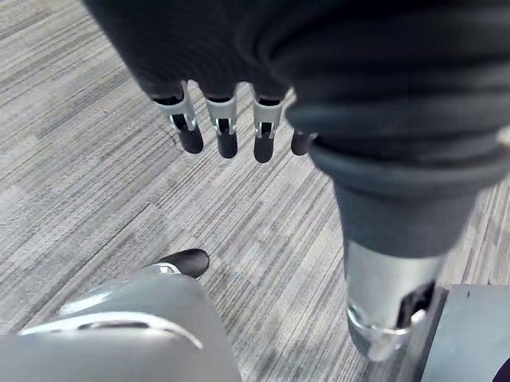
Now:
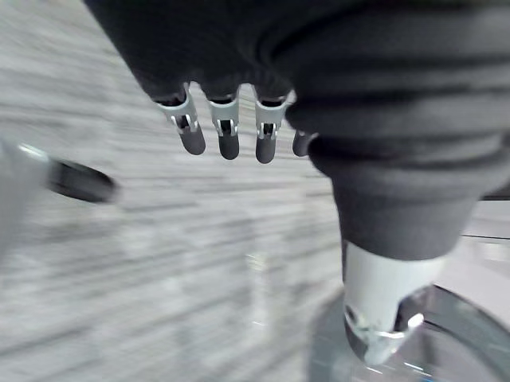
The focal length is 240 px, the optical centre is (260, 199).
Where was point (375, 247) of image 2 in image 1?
on the gripper
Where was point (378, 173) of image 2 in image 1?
on the gripper
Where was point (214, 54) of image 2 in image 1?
on the gripper
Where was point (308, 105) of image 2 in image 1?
on the gripper
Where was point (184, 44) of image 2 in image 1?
on the gripper
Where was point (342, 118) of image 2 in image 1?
on the gripper
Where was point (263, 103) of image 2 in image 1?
on the gripper
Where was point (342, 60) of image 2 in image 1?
on the gripper
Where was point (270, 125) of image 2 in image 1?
on the gripper
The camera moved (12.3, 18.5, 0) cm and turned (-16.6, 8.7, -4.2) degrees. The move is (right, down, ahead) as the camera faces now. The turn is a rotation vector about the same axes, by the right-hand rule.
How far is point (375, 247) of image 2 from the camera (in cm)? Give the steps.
Same point in image 1: it moves with the camera, so can't triangulate
Depth by eye ~ 7.0 cm
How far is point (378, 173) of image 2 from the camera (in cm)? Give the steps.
Same point in image 1: it moves with the camera, so can't triangulate
Depth by eye ~ 5.7 cm
